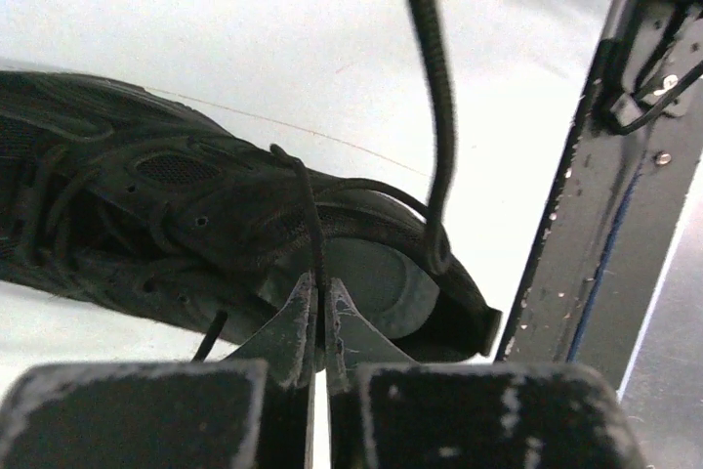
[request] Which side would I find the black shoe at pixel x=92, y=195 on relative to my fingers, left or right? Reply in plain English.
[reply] I'd say left.
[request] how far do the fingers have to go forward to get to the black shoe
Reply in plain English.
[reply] 26 millimetres from the fingertips.
